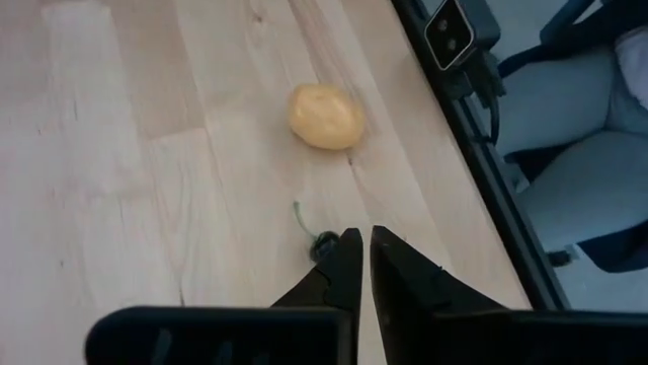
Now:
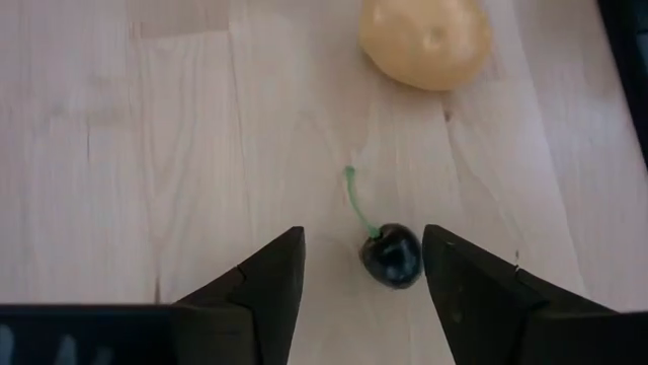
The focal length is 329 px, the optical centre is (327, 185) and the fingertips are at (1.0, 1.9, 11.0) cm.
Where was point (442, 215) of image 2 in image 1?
[356, 222]
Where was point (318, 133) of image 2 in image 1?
[273, 184]
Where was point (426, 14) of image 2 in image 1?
[324, 111]
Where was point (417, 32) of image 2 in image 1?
[321, 121]
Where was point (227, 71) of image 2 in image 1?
[208, 153]
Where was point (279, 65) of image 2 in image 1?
[242, 146]
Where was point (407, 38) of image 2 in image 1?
[316, 124]
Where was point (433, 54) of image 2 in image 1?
[332, 131]
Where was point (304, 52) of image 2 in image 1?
[256, 136]
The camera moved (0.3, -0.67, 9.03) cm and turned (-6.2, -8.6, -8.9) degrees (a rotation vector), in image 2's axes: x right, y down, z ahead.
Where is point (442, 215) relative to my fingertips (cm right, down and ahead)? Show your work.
In image 1: (356, 222)
Lens distortion: small
Without the rotation = (356, 222) rotated by (6.2, 8.6, 8.9) degrees = (403, 195)
Parallax in x = 403 - 442 = -39 px
Pixels from centre = 403 - 327 = 76 px
Depth = (focal length * move right - pixels from centre * move ahead) / parallax = (329 * 0.3 - 76 * 9.03) / (-39) = (98.7 - 686.28) / (-39) = -587.58 / (-39) = 15.1 cm
Right of the camera = (x - centre x) * depth / focal length = (442 - 327) * 15.1 / 329 = 5.3 cm
Down from the camera = (y - centre y) * depth / focal length = (215 - 185) * 15.1 / 329 = 1.4 cm
Offset = (right, down, depth) - fingertips = (5.3, 1.4, 15.1) - (1.0, 1.9, 11.0) = (4.3, -0.5, 4.1) cm
Is that point where the fingertips would close? no
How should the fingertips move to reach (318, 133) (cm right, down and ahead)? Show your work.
In image 1: (273, 184)
Lens distortion: small, but the parallax is too slight for a reliable depth
Depth by eye ≈ 15.0 cm
Right of the camera = (x - centre x) * depth / focal length = (318 - 327) * 15.0 / 329 = -0.4 cm
Down from the camera = (y - centre y) * depth / focal length = (133 - 185) * 15.0 / 329 = -2.4 cm
Offset = (right, down, depth) - fingertips = (-0.4, -2.4, 15.0) - (1.0, 1.9, 11.0) = (-1.4, -4.3, 4.0) cm
Is that point where the fingertips would close? no
